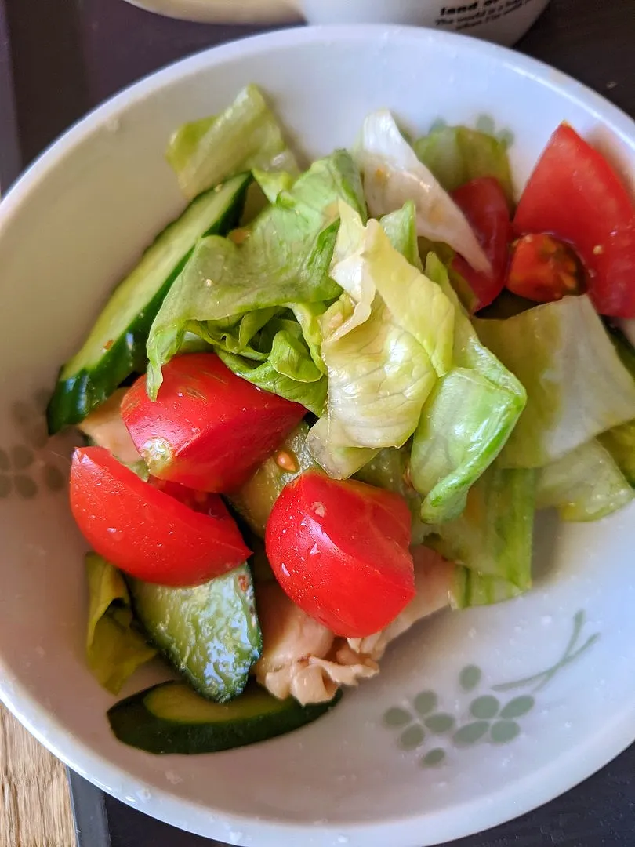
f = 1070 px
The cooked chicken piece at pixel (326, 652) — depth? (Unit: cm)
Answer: 23.8 cm
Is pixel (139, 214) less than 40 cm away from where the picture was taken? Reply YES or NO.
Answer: YES
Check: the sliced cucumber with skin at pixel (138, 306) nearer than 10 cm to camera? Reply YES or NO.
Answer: NO
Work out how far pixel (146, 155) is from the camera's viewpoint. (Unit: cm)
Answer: 23.5 cm
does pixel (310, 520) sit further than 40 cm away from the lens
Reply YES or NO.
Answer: NO
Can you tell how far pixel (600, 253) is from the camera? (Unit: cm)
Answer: 22.9 cm
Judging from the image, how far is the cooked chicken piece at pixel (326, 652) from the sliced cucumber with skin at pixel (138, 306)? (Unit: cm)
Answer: 8.7 cm
